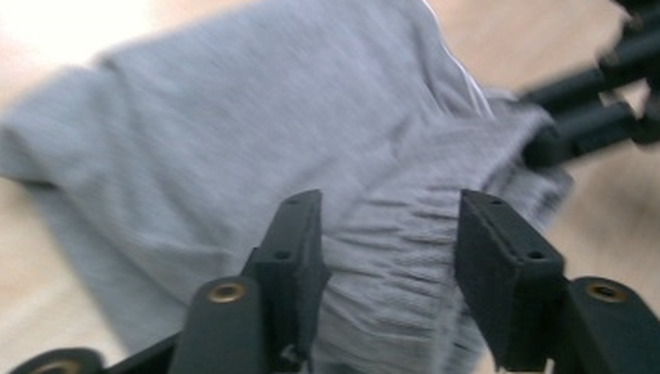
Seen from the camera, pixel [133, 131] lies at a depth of 15.9 centimeters.
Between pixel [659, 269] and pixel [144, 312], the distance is 26.3 centimeters.
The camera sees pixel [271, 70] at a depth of 19.0 centimeters.
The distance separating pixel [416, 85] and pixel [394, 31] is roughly 3.6 centimeters.
